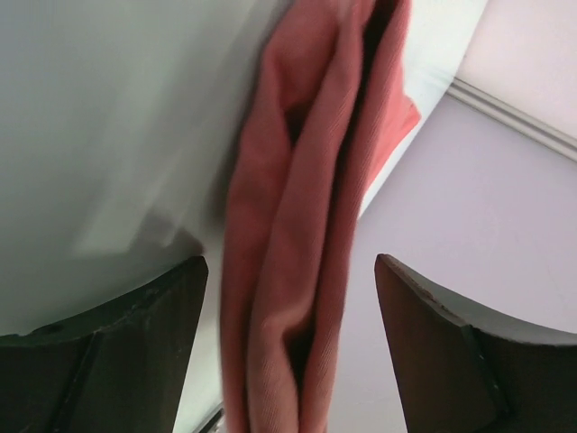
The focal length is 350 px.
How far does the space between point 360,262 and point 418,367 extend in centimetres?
68.1

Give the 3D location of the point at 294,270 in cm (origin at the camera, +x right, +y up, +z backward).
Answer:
(0.2, -1.6, -10.6)

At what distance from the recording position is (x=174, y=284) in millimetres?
111

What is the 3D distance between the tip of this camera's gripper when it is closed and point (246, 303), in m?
0.036

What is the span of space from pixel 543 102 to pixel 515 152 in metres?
0.123

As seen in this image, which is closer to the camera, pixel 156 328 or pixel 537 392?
pixel 537 392

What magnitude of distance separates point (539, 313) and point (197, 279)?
0.761 m

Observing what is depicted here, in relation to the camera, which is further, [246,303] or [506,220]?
[506,220]

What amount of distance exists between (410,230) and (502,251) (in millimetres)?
177

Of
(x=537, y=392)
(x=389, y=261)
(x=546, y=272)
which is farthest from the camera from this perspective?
(x=546, y=272)

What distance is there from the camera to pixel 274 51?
10.4 centimetres

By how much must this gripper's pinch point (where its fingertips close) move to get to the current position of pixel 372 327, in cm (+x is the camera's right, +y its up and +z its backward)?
(18.4, -22.5, -61.4)

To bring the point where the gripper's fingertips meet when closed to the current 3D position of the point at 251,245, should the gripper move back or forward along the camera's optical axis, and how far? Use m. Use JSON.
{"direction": "back", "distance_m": 0.034}

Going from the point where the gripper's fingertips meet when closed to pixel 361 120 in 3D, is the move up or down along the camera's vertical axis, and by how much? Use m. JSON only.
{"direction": "up", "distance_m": 0.048}

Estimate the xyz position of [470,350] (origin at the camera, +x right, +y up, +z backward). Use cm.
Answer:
(3.6, -2.7, -7.0)

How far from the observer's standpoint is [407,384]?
4.21 inches

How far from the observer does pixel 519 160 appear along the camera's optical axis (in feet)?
2.214

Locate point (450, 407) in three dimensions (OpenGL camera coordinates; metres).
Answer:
(0.037, -0.043, -0.079)

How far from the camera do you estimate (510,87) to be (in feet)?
1.952

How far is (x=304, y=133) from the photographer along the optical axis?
0.108m

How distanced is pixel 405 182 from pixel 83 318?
0.724 meters

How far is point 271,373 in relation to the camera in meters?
0.109

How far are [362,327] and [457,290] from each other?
212 millimetres

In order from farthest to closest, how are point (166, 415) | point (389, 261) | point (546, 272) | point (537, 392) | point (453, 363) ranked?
point (546, 272) → point (389, 261) → point (166, 415) → point (453, 363) → point (537, 392)

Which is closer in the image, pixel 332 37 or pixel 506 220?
pixel 332 37

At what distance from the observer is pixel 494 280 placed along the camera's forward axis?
0.692 metres

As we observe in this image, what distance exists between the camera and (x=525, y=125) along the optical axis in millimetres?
658
